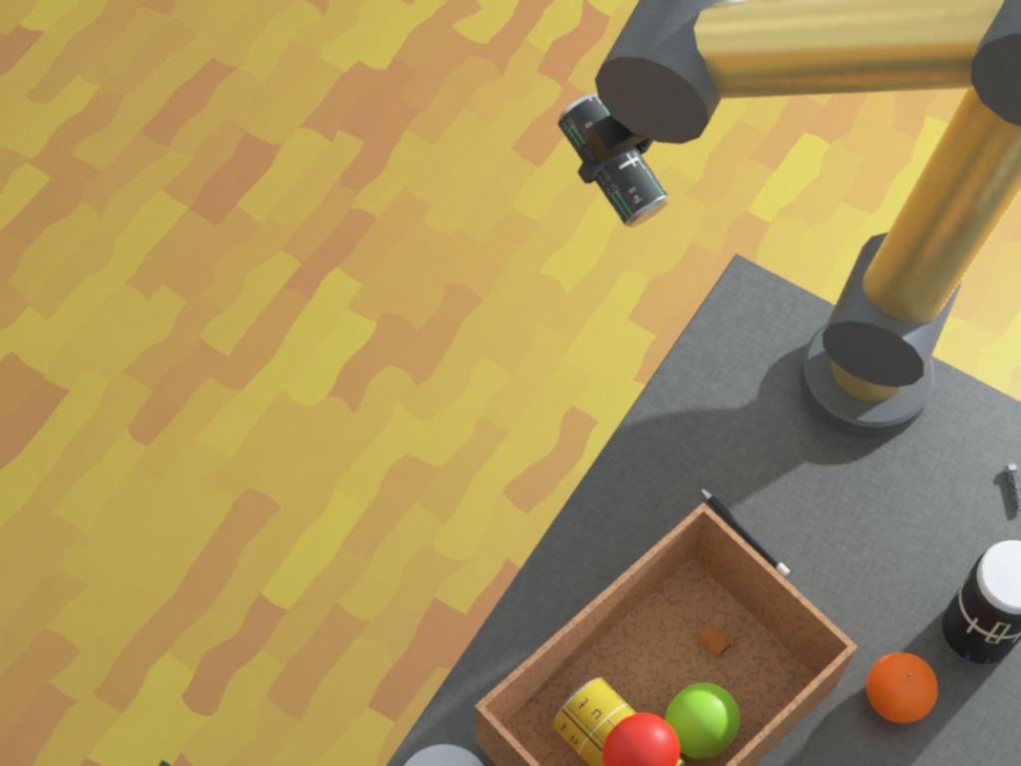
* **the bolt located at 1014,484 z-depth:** 1.79 m.
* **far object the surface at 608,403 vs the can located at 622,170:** The surface at 608,403.
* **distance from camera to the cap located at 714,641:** 1.69 m.
